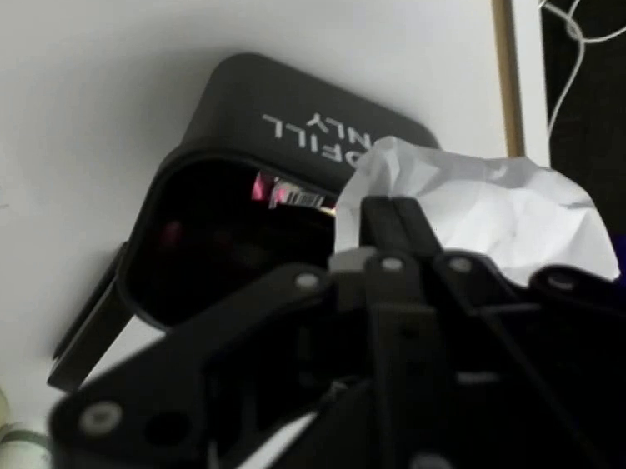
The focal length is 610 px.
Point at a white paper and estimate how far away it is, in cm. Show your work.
Location: (508, 209)
Endpoints: (345, 188), (608, 238)
Size in the image = √((608 − 345)² + (238 − 188)²) = 268 px
Physical size ≈ 7.9 cm
Depth = focal length × physical size ÷ size in the image = 610 × 7.9 ÷ 268 = 18.0 cm
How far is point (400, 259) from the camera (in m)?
0.130
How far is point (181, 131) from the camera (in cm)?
46.1
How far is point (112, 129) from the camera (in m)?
0.462
